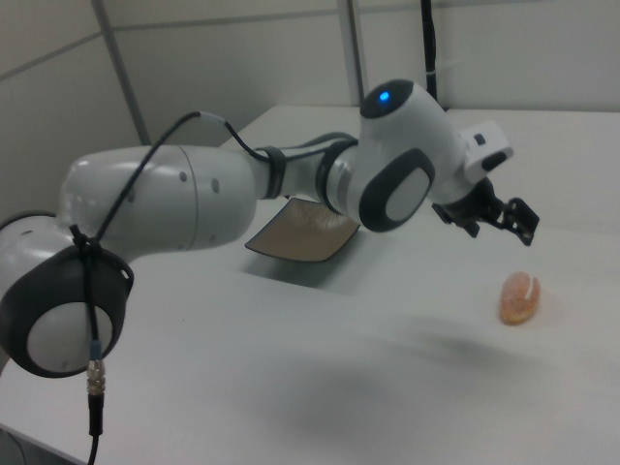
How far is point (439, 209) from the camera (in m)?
0.90
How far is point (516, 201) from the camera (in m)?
0.81
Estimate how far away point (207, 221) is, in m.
0.57
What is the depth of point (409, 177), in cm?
69.1
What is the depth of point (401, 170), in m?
0.69
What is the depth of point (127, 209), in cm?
53.7
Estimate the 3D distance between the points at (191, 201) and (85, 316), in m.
0.14
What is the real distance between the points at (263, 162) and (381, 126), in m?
0.15
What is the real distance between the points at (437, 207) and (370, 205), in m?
0.24
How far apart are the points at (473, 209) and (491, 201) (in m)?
0.03
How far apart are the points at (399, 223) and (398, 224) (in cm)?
0.3
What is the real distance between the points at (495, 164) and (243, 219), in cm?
35.8
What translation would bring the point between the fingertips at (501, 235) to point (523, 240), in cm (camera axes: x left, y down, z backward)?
-1.7, 0.7, 4.9
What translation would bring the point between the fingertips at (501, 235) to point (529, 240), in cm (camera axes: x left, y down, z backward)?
-2.6, 0.7, 4.8
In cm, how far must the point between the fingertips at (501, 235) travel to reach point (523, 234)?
5.9
